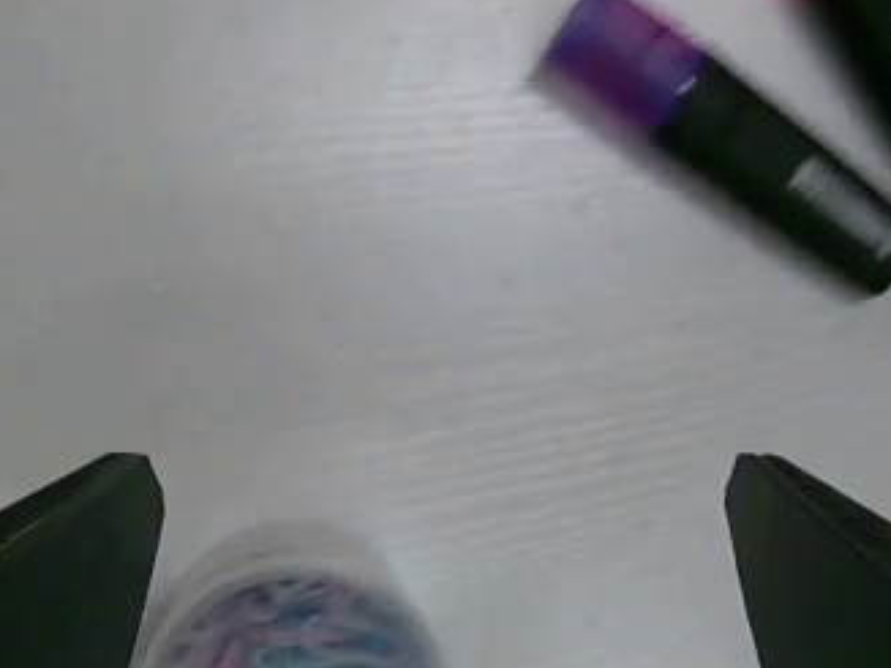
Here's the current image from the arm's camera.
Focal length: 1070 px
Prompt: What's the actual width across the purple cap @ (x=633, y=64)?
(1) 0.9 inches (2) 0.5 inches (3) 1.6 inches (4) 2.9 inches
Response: (1) 0.9 inches

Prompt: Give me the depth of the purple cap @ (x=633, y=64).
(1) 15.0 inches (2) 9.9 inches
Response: (2) 9.9 inches

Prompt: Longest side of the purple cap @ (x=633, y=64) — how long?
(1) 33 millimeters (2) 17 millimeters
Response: (1) 33 millimeters

